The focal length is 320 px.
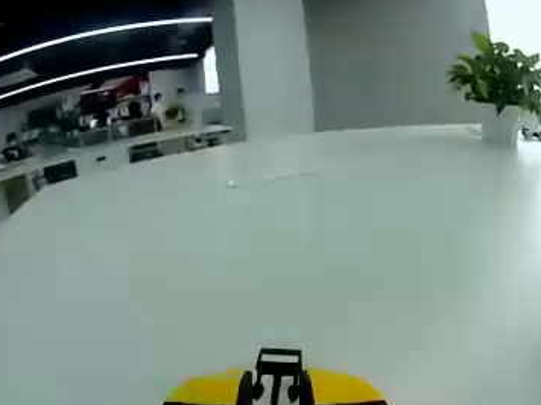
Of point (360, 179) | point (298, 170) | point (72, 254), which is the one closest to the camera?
point (72, 254)

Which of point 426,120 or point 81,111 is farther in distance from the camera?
point 81,111

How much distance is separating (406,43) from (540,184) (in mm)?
2696

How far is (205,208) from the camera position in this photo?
16.19 inches

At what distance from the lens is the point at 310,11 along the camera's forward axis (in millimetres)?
3595

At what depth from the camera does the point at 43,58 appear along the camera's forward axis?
4193 millimetres

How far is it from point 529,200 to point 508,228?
12.8 centimetres

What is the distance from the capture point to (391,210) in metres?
0.35

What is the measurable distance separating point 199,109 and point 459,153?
508.9 centimetres

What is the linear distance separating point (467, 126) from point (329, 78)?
257.9 centimetres

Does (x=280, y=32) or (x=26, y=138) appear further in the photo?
(x=26, y=138)

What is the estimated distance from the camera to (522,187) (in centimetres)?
39.0

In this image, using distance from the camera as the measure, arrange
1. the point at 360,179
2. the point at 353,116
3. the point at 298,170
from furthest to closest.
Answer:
the point at 353,116 → the point at 298,170 → the point at 360,179

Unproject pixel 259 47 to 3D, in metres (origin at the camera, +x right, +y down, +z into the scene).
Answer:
(-0.100, -1.433, 2.731)

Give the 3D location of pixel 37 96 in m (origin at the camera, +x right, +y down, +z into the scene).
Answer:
(-4.217, -2.023, 4.506)

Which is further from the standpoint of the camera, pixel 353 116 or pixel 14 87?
pixel 14 87

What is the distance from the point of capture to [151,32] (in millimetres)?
4772

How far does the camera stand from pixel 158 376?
14.1cm

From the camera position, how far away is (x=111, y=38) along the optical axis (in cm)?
455.7

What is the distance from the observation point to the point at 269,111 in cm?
294.5

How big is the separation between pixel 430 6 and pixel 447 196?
271.3 centimetres

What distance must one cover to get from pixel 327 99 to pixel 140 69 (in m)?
3.47

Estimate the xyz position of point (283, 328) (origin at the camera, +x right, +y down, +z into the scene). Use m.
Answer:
(0.008, 0.073, 0.176)
